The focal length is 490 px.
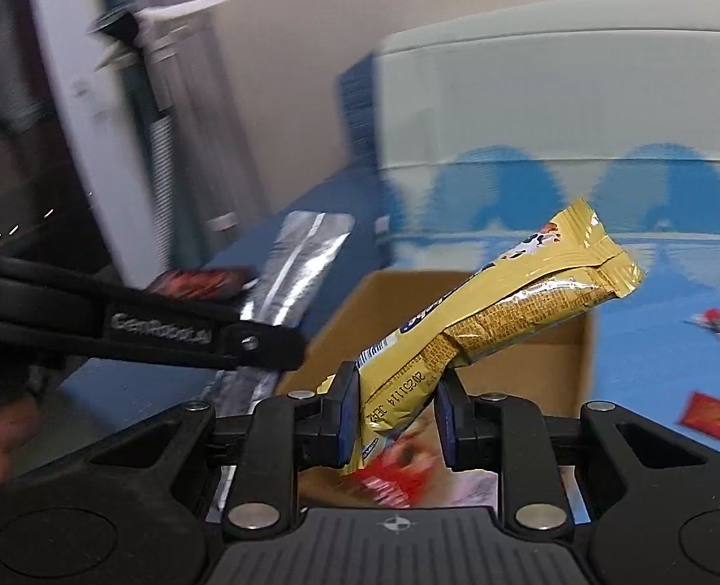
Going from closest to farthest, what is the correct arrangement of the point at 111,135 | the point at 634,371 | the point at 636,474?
the point at 636,474 < the point at 634,371 < the point at 111,135

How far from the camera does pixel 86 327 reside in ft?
0.367

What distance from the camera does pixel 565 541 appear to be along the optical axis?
5.3 cm

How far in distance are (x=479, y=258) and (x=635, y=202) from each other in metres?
0.290

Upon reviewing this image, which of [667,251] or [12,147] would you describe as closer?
[667,251]

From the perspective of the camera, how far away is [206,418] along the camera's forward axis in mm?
89

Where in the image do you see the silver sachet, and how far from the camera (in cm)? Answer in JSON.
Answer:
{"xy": [300, 273], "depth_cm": 22.5}

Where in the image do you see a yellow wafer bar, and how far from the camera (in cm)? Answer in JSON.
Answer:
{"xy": [502, 309], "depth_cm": 12.1}

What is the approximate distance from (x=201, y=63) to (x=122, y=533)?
4.039 ft

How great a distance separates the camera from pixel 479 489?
0.397 metres

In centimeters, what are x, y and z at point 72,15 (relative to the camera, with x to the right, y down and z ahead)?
(-75.7, -68.2, 93.6)

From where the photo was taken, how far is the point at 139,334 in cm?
12.3

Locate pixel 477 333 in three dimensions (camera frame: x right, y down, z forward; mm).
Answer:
(30, 11, 122)

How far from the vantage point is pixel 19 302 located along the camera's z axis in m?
0.097

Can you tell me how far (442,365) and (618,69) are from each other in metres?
0.744

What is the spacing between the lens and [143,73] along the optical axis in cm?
83.9

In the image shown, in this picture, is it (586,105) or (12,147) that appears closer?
(586,105)

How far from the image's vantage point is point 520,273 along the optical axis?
12.3 cm

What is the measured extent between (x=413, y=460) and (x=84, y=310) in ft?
1.300
